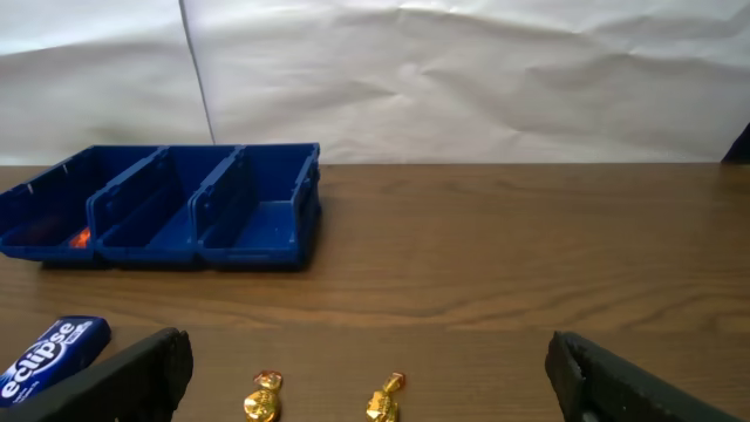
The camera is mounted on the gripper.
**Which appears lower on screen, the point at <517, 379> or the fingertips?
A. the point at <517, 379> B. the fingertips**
A

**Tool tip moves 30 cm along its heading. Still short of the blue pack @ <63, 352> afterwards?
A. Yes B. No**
B

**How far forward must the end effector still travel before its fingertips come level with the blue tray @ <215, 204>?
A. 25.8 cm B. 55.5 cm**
A

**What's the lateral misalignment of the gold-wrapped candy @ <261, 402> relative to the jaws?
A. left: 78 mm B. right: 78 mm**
A

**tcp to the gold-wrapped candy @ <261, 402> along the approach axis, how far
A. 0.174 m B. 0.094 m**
B

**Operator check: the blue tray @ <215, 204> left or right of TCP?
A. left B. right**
A

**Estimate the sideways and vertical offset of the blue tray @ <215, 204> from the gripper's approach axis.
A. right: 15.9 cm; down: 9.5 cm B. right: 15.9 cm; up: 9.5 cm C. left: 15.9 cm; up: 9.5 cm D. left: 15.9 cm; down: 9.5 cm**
D

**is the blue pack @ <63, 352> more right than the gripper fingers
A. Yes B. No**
B

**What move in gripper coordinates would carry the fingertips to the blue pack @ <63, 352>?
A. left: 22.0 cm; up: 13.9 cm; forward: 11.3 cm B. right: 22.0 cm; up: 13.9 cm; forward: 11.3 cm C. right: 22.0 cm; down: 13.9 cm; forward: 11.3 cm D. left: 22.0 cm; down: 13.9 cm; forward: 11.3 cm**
D

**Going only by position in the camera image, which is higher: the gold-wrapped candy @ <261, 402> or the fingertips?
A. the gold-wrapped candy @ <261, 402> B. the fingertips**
B

